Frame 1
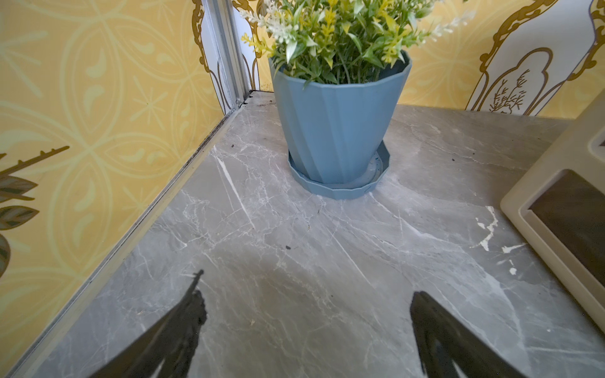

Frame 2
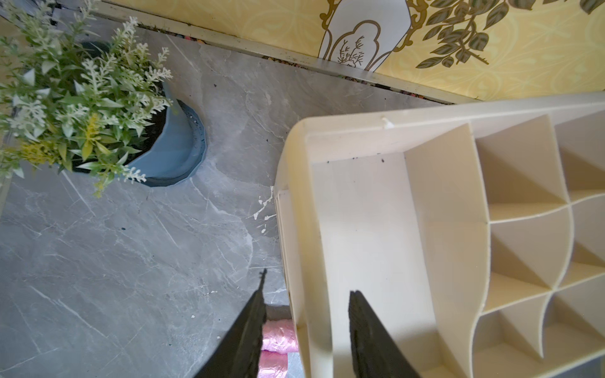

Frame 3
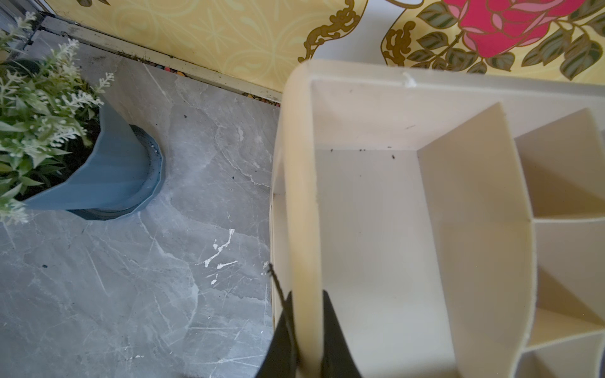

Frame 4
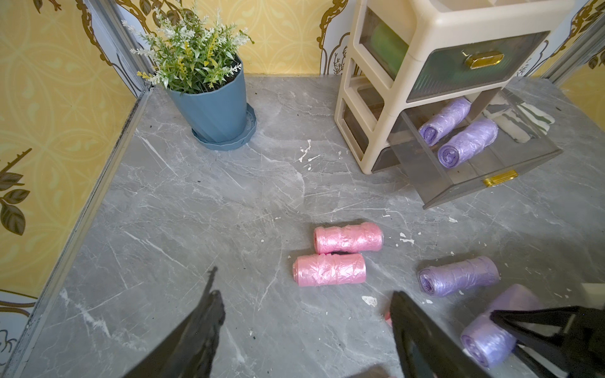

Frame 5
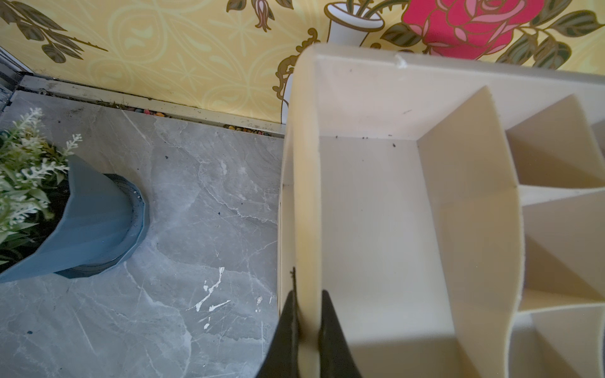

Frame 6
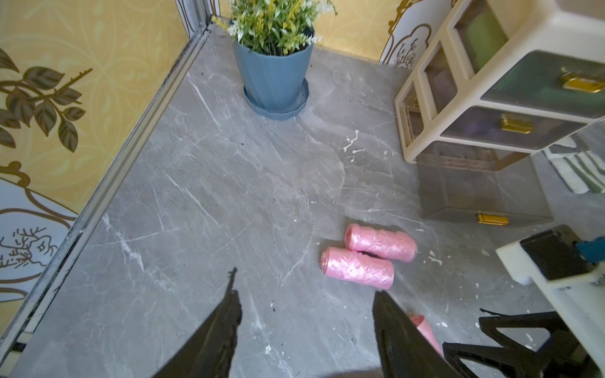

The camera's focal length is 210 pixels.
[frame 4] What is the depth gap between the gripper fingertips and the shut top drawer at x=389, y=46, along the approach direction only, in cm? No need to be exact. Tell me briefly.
Looks like 26 centimetres.
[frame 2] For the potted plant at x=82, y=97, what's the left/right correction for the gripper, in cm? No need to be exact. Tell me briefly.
For the potted plant at x=82, y=97: 17 centimetres to the left.
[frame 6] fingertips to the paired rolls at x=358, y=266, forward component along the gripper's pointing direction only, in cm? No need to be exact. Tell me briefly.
Around 15 centimetres to go.
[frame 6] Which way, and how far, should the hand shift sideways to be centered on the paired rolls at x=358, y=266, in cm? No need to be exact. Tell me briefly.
Something like 8 centimetres to the right.
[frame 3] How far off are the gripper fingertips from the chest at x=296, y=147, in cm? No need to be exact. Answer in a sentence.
That's about 7 centimetres.
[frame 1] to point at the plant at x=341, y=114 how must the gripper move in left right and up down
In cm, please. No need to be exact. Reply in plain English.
Needs 3 centimetres to the right and 6 centimetres up to point at the plant at x=341, y=114.
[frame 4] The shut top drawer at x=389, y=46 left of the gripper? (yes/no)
no
